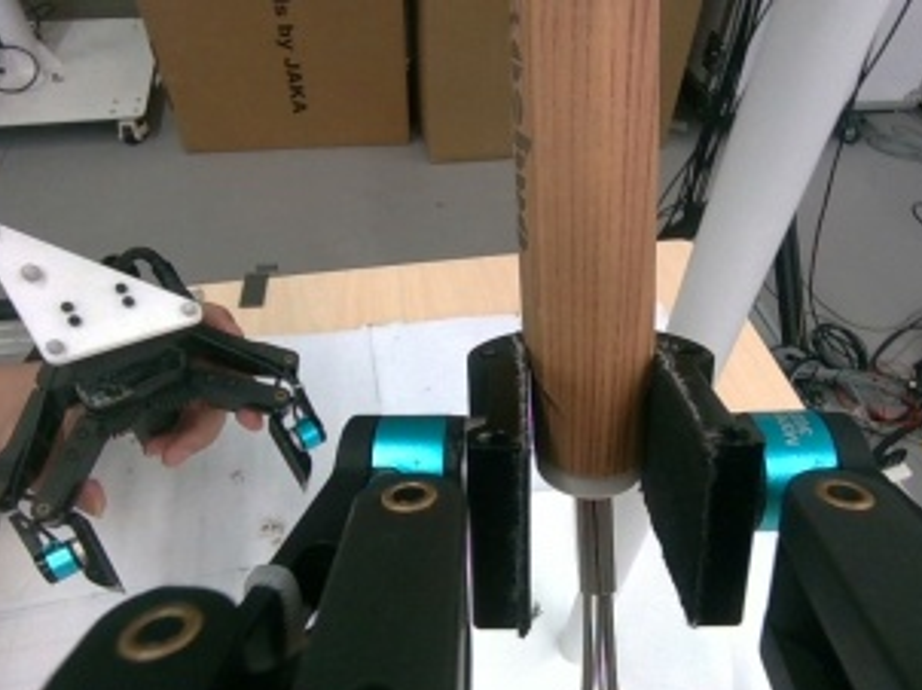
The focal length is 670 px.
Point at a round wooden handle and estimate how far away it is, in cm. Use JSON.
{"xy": [584, 41], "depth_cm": 7.8}
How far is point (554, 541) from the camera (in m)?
0.42
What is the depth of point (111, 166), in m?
1.80
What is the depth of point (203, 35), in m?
1.64
